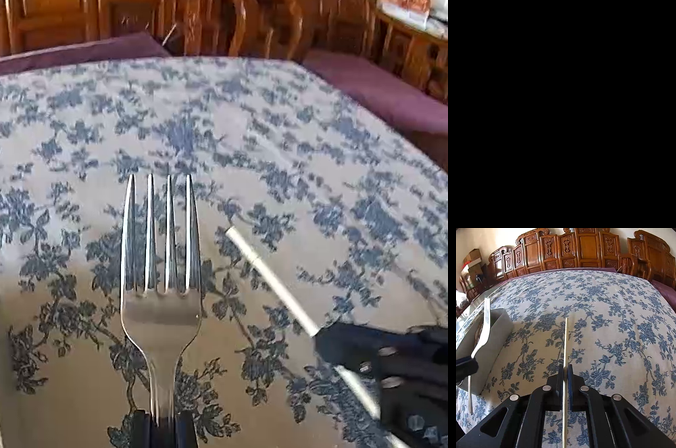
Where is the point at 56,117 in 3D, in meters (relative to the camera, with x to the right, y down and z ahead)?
(-0.185, -0.131, 0.443)

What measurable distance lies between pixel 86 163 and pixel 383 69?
133.4 centimetres

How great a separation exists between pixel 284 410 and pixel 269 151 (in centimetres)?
28.6

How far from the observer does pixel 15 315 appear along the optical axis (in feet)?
0.732

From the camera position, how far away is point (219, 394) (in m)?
0.205

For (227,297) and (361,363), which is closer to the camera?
(361,363)

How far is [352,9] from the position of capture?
4.611ft

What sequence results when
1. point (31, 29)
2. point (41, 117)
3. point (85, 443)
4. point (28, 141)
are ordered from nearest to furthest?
point (85, 443)
point (28, 141)
point (41, 117)
point (31, 29)

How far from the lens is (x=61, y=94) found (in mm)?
502

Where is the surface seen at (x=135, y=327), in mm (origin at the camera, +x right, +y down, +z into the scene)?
(-28, 33, 127)

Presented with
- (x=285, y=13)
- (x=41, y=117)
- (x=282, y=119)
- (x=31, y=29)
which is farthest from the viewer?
(x=31, y=29)

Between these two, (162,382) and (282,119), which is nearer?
(162,382)

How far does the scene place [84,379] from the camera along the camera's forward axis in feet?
0.650

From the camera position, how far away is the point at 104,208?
31.6 centimetres

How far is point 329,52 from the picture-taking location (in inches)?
53.41

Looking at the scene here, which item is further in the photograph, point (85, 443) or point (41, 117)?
point (41, 117)

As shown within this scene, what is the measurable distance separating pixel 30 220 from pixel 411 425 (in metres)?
0.285

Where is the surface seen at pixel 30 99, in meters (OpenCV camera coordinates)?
(-0.240, -0.173, 0.484)

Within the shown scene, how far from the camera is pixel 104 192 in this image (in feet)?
1.093

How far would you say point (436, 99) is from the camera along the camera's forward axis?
1244 mm

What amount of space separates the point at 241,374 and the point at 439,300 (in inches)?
7.25

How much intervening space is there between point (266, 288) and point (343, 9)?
4.886 feet

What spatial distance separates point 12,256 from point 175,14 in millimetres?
1039
